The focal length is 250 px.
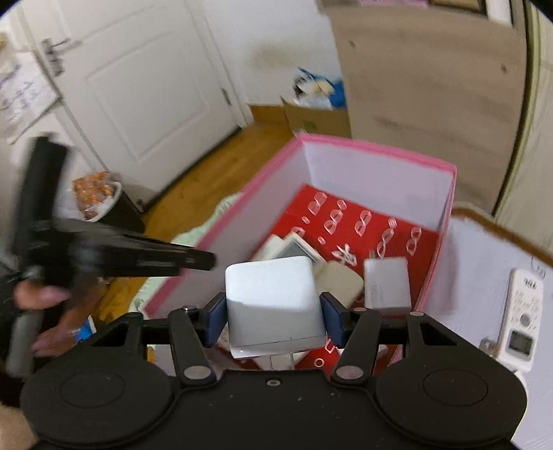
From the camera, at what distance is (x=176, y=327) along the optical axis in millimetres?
81

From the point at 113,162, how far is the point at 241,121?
0.784 meters

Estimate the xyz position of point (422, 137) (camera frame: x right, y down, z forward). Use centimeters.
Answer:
(37.3, -25.8, 52.4)

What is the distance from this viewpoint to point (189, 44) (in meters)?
0.970

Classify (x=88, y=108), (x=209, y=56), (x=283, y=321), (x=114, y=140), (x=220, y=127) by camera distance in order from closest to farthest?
(x=283, y=321)
(x=88, y=108)
(x=114, y=140)
(x=209, y=56)
(x=220, y=127)

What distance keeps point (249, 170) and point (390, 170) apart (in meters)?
0.914

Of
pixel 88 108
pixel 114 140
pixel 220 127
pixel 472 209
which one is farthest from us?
pixel 220 127

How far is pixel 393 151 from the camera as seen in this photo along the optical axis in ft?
0.853

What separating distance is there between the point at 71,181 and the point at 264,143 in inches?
37.36

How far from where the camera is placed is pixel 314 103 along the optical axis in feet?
2.760

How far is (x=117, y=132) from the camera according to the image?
93.4 cm

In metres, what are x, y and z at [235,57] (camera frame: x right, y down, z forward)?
(-0.201, -1.002, 1.140)

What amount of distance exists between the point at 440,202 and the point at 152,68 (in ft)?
4.120

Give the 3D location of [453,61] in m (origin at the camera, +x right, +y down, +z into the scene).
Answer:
(0.364, -0.360, 0.320)

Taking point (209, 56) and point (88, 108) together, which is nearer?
point (88, 108)

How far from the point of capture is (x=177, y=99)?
1.087 m

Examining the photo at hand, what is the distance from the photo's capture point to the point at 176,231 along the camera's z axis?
1000 mm

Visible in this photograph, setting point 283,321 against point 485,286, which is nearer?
point 283,321

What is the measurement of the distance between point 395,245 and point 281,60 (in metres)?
1.123

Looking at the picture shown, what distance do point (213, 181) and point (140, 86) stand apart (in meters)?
0.591

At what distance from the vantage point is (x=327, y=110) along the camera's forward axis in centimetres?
76.5

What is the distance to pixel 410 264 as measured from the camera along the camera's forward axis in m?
0.271
